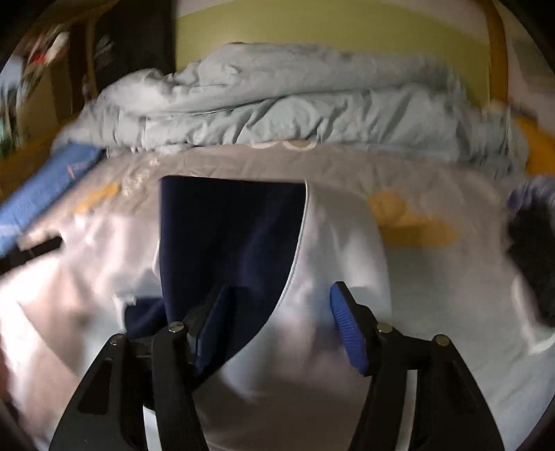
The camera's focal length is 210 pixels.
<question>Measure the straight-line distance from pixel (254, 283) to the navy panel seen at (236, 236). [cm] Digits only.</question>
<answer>3.1</answer>
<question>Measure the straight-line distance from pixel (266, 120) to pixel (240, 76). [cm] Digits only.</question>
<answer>12.7</answer>
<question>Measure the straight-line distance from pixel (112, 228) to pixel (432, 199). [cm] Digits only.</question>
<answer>44.5</answer>
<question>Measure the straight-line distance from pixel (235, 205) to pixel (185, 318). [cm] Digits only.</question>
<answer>7.8</answer>
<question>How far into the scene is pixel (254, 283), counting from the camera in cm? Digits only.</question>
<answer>11.2</answer>
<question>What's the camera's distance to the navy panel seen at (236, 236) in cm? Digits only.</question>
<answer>12.6</answer>
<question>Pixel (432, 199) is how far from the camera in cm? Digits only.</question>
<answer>26.9</answer>
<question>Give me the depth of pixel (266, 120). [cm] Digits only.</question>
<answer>42.4</answer>
